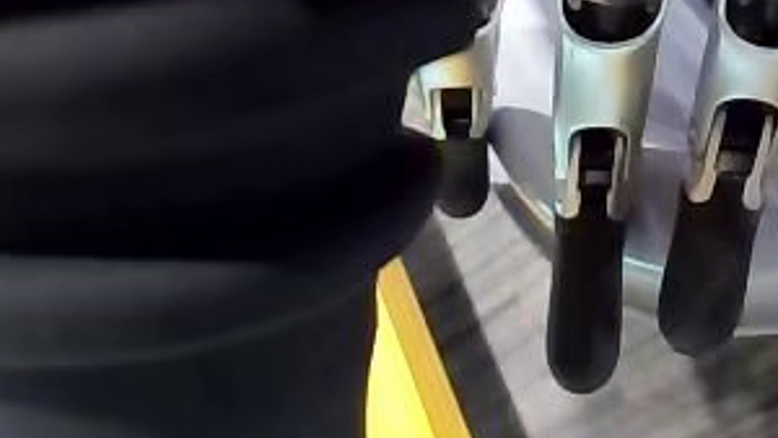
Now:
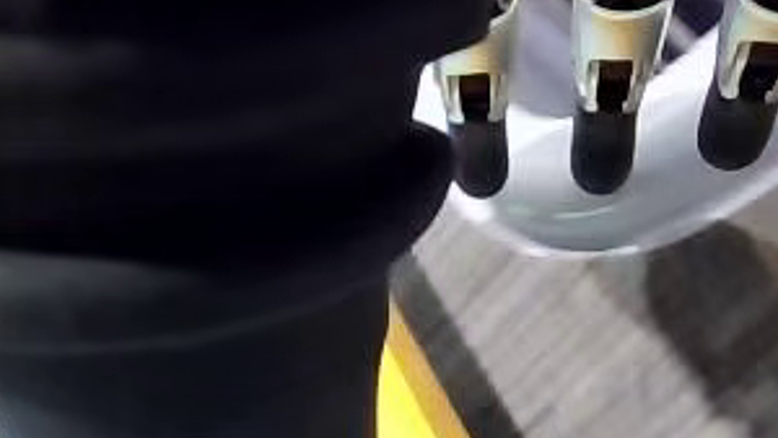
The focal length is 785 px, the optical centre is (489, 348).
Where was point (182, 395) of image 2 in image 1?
on the gripper
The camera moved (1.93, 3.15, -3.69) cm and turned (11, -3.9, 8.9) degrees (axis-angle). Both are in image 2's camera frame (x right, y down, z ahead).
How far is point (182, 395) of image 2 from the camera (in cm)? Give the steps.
In image 1: it moves with the camera, so can't triangulate
Depth by eye ≈ 5.5 cm
